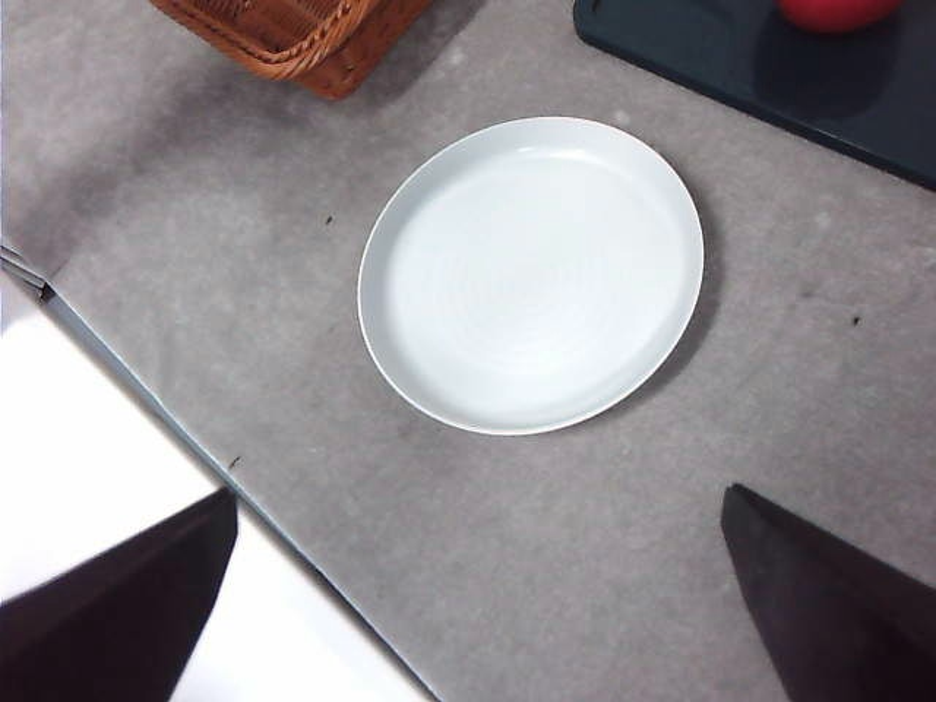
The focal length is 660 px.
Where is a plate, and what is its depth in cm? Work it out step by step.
Pixel: (530, 272)
Edges: (406, 400), (654, 152)
Apparent size = sqrt((654 - 406)**2 + (400 - 152)**2) = 351 px
True size ~ 18.6 cm
Depth = focal length * true size / apparent size = 660 * 18.6 / 351 = 35.0 cm
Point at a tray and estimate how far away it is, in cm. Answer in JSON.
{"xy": [761, 66], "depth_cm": 36.7}
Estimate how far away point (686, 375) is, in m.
0.323
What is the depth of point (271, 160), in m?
0.454
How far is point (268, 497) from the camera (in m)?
0.363
